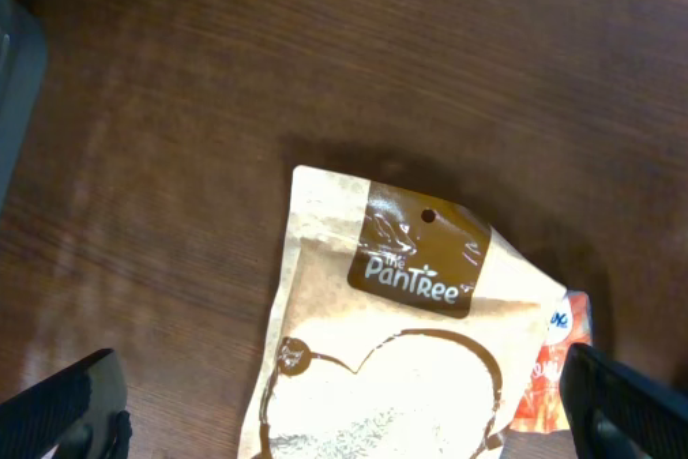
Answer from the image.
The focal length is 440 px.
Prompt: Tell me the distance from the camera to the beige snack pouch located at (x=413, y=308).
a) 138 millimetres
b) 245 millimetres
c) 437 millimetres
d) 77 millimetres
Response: b)

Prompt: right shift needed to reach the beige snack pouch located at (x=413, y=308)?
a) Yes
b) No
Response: a)

